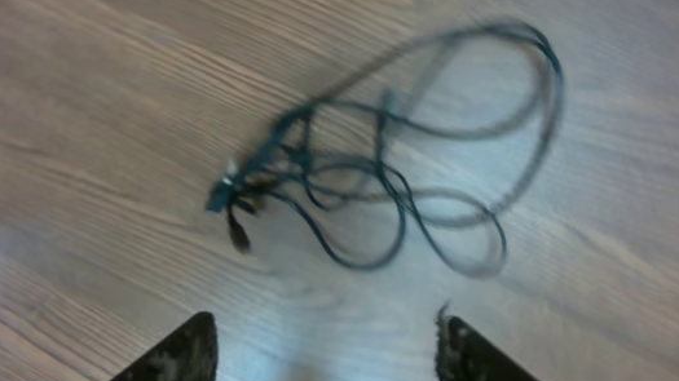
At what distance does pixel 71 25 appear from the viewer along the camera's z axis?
1.329 feet

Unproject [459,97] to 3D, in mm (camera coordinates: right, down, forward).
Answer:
(109, -85, 383)

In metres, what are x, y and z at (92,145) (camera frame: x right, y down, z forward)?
(-0.247, -0.045, 0.412)

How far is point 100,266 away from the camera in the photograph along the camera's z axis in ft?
1.38

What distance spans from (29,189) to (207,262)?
20.2 cm

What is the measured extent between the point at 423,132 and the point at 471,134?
4.3 cm

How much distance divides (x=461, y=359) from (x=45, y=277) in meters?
0.48

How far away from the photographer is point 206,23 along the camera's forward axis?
39.5cm

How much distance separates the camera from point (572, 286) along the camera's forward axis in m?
0.39

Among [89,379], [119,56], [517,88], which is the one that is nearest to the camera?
[517,88]

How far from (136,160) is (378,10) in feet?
0.90

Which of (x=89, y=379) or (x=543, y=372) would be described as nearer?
(x=543, y=372)

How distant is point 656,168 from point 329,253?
11.96 inches

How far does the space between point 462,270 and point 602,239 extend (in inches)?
5.03

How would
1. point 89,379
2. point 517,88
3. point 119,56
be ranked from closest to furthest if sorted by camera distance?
point 517,88 < point 119,56 < point 89,379

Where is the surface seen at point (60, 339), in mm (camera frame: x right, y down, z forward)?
(-291, 155, 430)

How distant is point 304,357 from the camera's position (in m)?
0.41

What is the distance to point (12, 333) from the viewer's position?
43.4cm

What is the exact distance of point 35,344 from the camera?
43.2 centimetres

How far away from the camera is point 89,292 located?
0.42 meters

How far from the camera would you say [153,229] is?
0.41m

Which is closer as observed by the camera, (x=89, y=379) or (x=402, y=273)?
(x=402, y=273)
